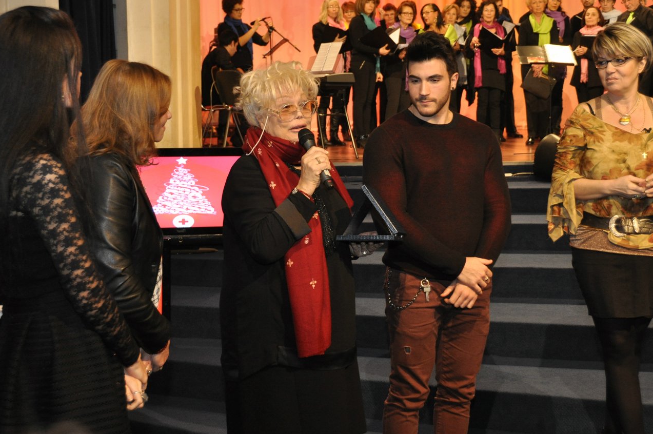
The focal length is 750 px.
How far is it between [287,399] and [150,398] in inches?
75.2

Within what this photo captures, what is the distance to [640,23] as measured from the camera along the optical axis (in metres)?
8.40

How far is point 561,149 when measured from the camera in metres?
2.87

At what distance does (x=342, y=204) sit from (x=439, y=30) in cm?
754

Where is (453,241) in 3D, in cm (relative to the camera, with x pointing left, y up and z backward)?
(-45, -9, -263)

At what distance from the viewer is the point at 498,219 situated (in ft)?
8.87

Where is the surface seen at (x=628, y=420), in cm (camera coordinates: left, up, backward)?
(-111, -75, -275)

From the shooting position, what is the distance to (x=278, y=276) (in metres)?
2.40

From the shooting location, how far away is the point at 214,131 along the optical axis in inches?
441

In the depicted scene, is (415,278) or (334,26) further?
(334,26)

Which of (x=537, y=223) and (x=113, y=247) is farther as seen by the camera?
(x=537, y=223)

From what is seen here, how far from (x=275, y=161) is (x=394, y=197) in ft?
1.55

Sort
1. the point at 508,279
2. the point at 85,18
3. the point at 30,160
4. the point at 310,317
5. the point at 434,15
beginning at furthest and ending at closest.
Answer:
the point at 434,15 → the point at 85,18 → the point at 508,279 → the point at 310,317 → the point at 30,160

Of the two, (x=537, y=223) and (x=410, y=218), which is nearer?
(x=410, y=218)

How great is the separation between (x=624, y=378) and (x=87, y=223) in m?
2.01

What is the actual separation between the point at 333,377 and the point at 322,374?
0.04 m

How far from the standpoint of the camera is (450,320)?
107 inches

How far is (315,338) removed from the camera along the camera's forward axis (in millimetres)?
2325

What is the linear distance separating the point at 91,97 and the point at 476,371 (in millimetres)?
1604

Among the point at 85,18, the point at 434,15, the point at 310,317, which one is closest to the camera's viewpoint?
the point at 310,317

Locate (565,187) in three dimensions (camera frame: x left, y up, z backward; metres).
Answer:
(-0.89, 0.11, -2.79)

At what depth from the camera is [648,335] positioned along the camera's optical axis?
378 cm

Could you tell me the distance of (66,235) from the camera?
1.64 meters
